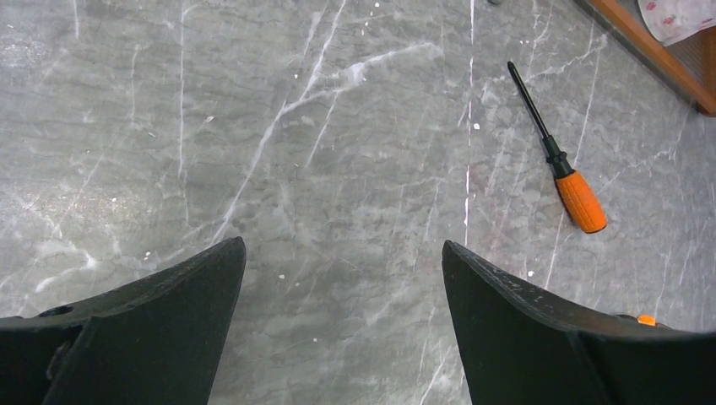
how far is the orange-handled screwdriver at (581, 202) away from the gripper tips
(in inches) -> 12 inches
